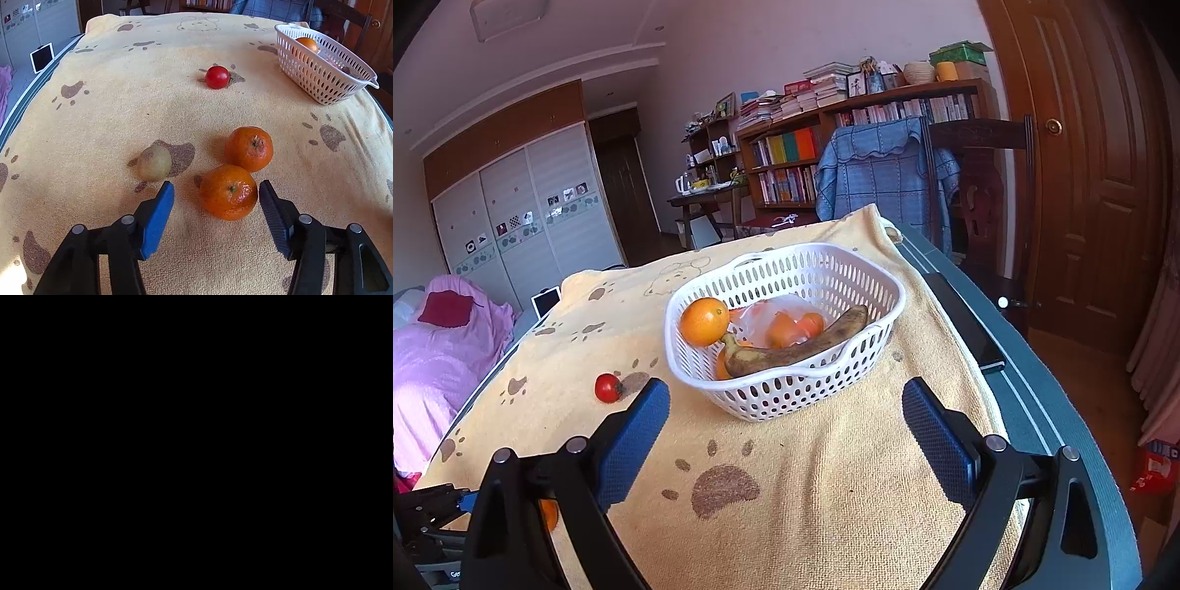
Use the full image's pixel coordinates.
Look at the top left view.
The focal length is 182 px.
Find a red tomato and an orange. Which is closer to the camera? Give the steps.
Red tomato: pixel (217, 77), depth ≈ 21.1 cm
Orange: pixel (228, 193), depth ≈ 10.9 cm
Compare the depths: 10.9 < 21.1
Closer to the camera: orange
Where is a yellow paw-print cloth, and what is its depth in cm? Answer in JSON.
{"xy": [101, 126], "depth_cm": 16.8}
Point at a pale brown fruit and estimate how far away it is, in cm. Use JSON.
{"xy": [154, 162], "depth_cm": 12.7}
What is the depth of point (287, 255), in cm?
6.1
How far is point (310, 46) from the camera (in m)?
0.200
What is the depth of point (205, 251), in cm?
10.8
